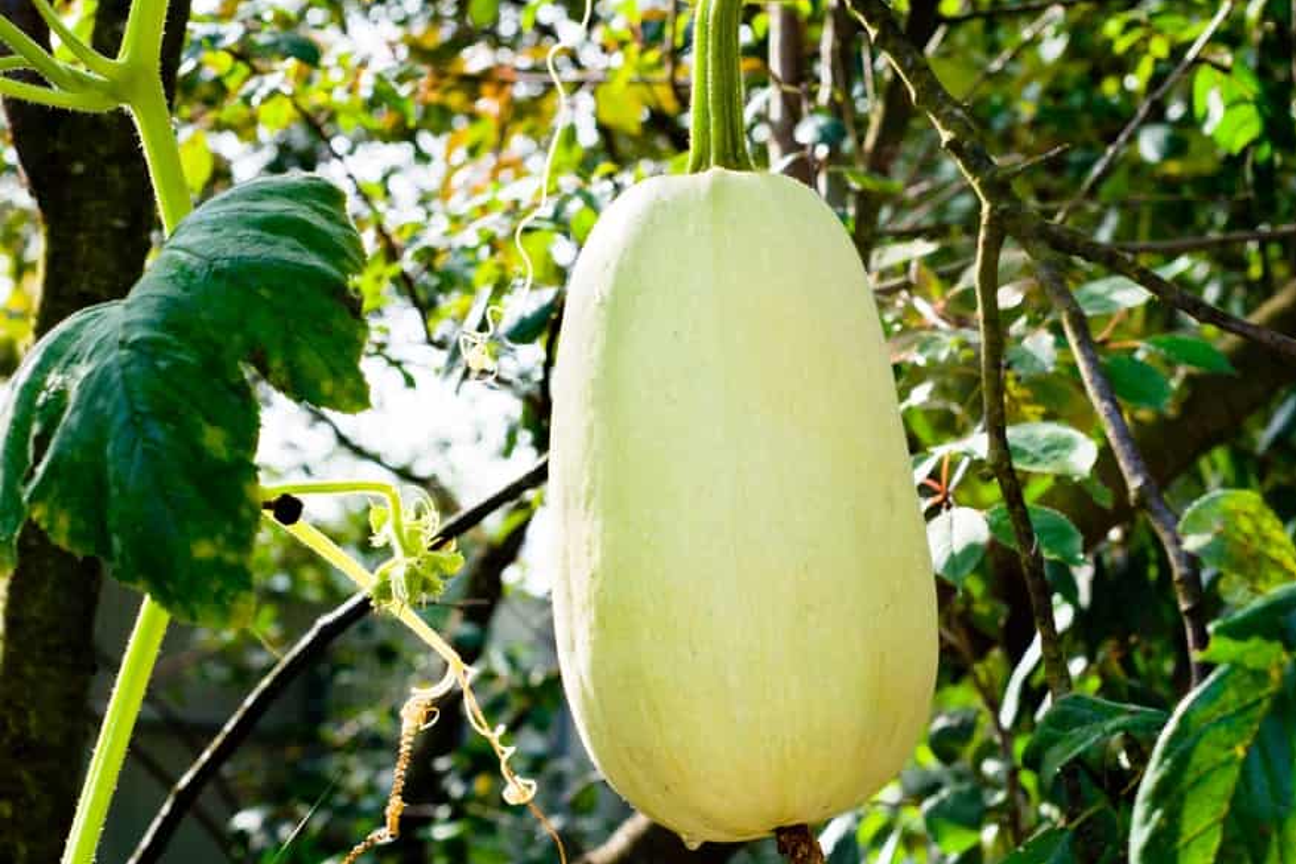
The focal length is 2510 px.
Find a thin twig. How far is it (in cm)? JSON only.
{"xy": [1001, 453], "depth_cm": 107.6}
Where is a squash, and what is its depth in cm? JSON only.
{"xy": [735, 514], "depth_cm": 91.6}
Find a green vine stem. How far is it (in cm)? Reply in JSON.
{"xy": [722, 67], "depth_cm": 100.3}
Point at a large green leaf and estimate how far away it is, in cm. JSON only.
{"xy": [1287, 621], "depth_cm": 90.3}
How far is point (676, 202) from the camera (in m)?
1.00
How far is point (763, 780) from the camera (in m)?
0.93
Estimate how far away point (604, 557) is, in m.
0.93
